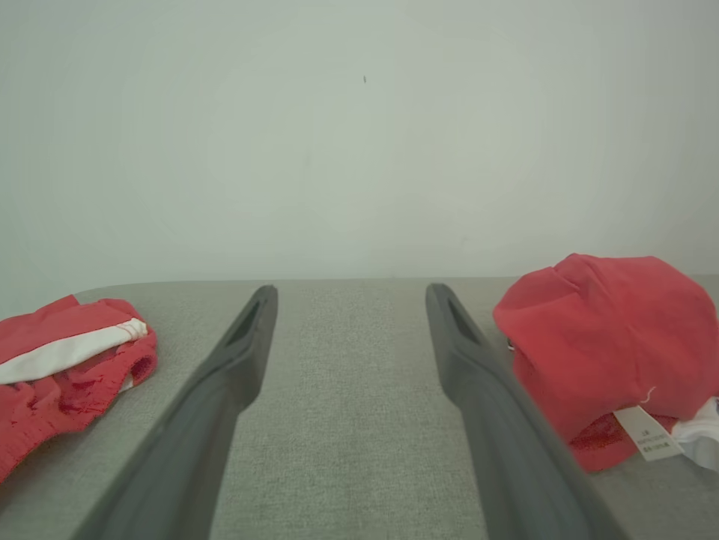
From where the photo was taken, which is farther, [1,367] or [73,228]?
[73,228]

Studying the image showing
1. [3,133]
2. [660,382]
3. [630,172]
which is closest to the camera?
[660,382]

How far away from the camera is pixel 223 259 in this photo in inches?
23.87

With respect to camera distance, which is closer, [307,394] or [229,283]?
[307,394]

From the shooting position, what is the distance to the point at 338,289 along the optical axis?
434mm

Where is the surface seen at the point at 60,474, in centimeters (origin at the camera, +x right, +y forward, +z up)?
(-18.3, 20.1, -12.5)

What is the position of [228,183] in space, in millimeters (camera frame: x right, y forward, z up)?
(-206, 564, 135)

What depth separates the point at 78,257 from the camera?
576 mm

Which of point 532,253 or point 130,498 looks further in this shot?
point 532,253

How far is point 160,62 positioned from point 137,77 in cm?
4.0

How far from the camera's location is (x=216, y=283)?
0.454 m

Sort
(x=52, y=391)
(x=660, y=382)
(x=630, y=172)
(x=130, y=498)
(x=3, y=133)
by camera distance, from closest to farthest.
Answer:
(x=130, y=498), (x=660, y=382), (x=52, y=391), (x=3, y=133), (x=630, y=172)

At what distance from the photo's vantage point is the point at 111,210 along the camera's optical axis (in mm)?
556

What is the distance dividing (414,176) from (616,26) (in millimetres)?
372

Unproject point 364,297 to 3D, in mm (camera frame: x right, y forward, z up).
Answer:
(6, 414, -32)

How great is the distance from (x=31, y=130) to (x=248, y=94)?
1.066 feet

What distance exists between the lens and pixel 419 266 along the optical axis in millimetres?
650

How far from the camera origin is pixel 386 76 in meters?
0.538

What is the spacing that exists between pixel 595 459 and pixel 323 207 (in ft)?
1.583

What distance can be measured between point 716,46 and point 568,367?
2.333ft

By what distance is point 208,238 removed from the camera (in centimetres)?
59.0

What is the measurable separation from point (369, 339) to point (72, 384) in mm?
238

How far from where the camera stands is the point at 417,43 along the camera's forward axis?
528 millimetres
